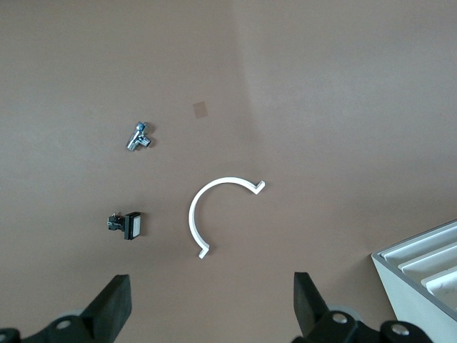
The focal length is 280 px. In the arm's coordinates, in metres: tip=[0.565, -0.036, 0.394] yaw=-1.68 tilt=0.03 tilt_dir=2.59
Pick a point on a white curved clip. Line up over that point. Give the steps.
White curved clip: at (254, 189)
Going straight down, the gripper lands at: (228, 183)
Error right in the picture ~ 0.052 m
Error up in the picture ~ -0.009 m
Picture right, in the arm's axes = (cos(yaw), sin(yaw)) = (cos(-1.68), sin(-1.68)) = (-0.109, -0.994)
Picture up, in the arm's axes = (-sin(yaw), cos(yaw)) = (0.994, -0.109)
Move = error right * picture right + error up * picture up = 0.052 * (-0.109, -0.994) + (-0.009) * (0.994, -0.109) = (-0.015, -0.051) m
New position = tip + move = (0.565, -0.036) + (-0.015, -0.051) = (0.550, -0.087) m
Length of the move = sqrt((-0.015)**2 + (-0.051)**2) = 0.053 m
Lined up to begin with (within 0.02 m)? 0.053 >= 0.02, so no
